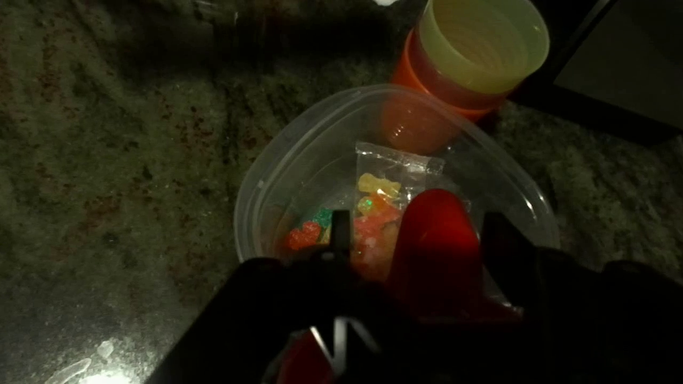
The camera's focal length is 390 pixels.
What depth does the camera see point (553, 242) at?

21.5 cm

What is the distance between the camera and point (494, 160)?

24.3 cm

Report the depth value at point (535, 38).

23.3 cm

